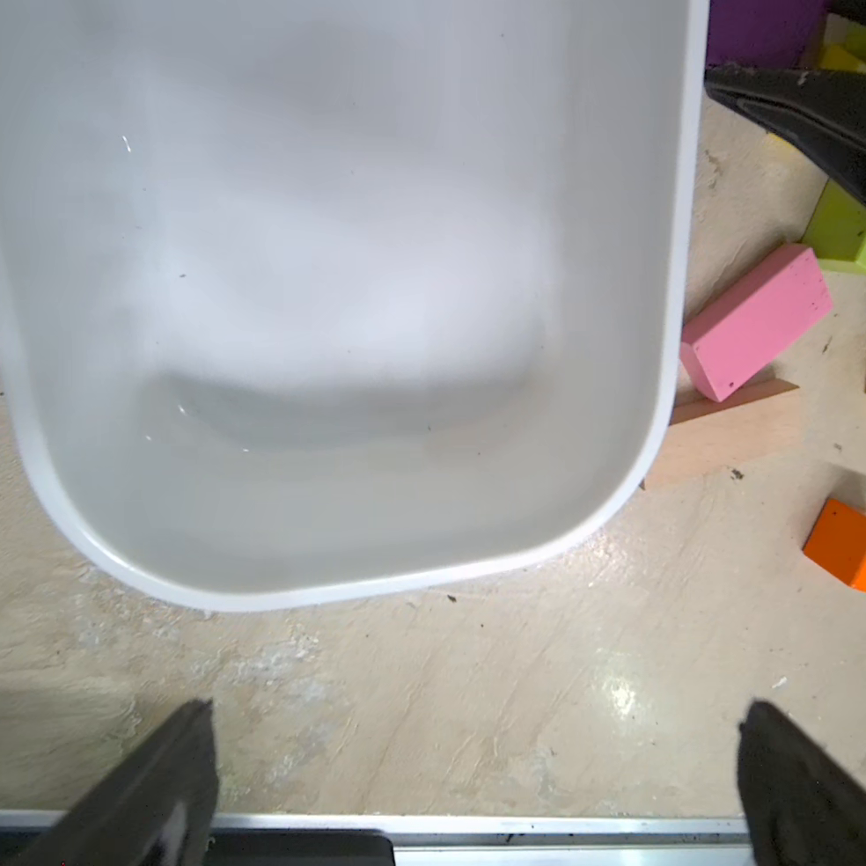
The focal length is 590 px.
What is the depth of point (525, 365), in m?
0.223
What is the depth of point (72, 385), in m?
0.145
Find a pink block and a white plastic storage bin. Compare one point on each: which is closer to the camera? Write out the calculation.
Pink block: at (769, 307), depth ≈ 22.8 cm
White plastic storage bin: at (318, 120), depth ≈ 18.2 cm
Compare the depths: 18.2 < 22.8
Closer: white plastic storage bin
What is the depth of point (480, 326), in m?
0.215
